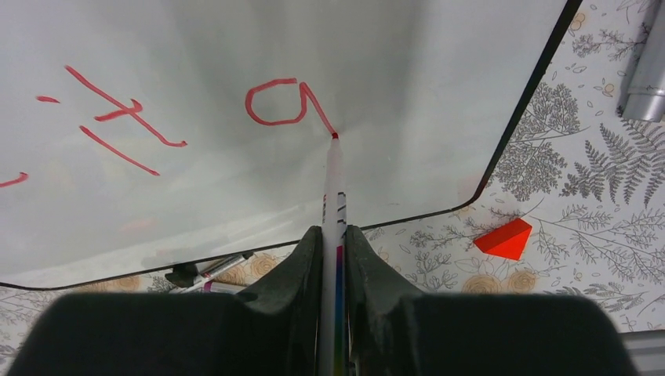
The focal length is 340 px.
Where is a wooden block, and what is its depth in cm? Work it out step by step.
Position in the image: (502, 243)
Opposite edges: (487, 254), (529, 233)
Span in the image = sqrt((529 - 487)^2 + (254 - 233)^2) = 47 px
Physical span: about 4.0 cm
Depth = focal length * physical span / span in the image = 340 * 4.0 / 47 = 28.9 cm
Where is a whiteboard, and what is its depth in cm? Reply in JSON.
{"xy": [130, 77], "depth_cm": 13.3}
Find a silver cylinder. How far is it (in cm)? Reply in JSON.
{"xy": [645, 106], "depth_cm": 27.0}
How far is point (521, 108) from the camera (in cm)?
17.5
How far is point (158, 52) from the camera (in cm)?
12.4
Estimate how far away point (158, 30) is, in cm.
11.7
